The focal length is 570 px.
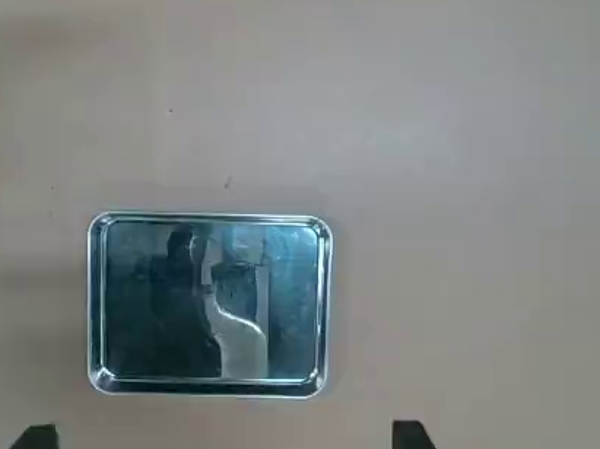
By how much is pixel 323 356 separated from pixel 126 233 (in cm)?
25.8

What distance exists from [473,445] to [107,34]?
0.620m

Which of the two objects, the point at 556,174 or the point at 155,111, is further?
the point at 556,174

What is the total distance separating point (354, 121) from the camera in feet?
2.053

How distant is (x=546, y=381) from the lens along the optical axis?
664 millimetres

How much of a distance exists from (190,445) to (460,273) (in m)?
0.364

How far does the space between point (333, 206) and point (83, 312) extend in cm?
30.3

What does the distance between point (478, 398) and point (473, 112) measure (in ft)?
1.063

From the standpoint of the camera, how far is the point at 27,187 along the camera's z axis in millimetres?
602

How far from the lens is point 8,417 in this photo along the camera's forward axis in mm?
617

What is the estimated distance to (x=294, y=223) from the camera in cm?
62.1

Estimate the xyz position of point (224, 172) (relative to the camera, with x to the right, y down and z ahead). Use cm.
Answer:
(-8.4, -5.7, 61.9)

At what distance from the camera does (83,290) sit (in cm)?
61.5

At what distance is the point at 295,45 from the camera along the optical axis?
615 millimetres

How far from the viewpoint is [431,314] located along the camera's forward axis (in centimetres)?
64.8

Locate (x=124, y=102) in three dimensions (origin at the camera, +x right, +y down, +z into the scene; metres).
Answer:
(-0.191, -0.133, 0.605)

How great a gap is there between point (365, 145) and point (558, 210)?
22.9cm

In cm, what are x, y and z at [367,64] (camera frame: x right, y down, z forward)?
(7.2, -17.4, 62.2)

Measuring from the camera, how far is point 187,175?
61.6cm
